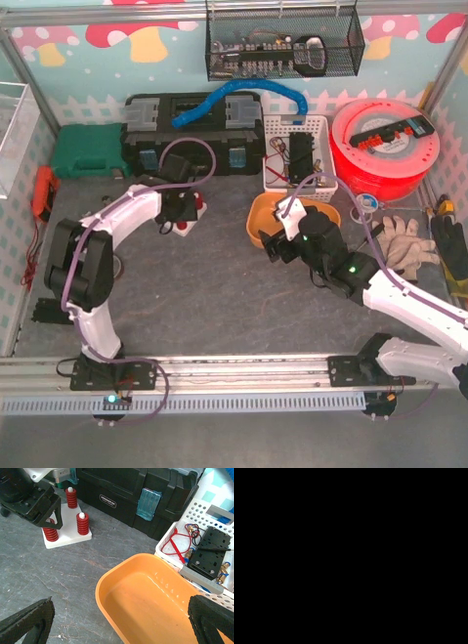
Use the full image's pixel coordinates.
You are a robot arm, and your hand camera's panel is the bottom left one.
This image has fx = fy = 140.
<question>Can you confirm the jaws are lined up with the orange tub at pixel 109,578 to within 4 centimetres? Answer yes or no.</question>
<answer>no</answer>
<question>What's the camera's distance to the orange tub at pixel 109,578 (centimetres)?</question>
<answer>27.1</answer>
